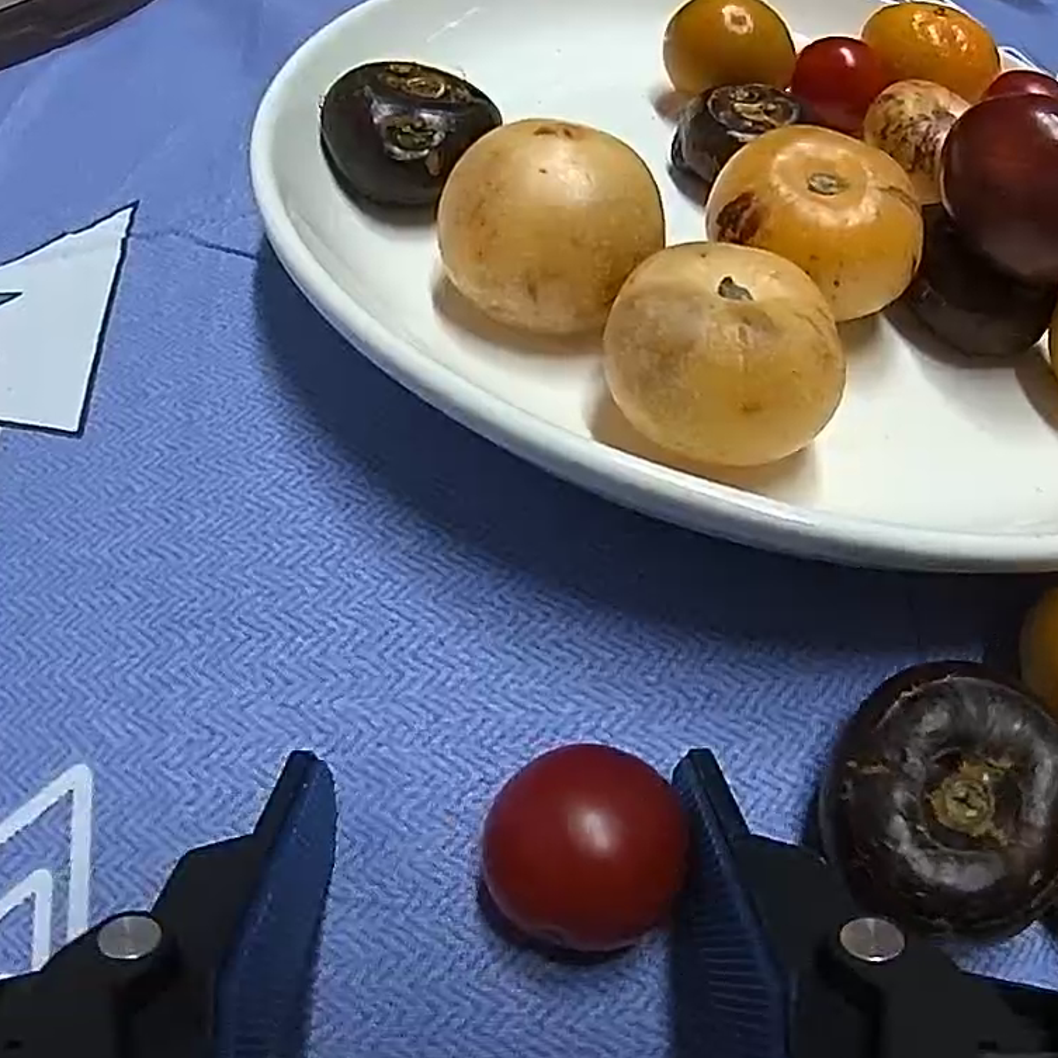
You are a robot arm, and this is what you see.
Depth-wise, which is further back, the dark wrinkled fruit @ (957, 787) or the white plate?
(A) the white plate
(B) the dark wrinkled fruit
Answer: (A) the white plate
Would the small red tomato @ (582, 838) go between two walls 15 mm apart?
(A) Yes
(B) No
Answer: (B) No
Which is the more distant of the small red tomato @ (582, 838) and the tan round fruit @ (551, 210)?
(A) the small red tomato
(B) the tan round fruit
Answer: (B) the tan round fruit
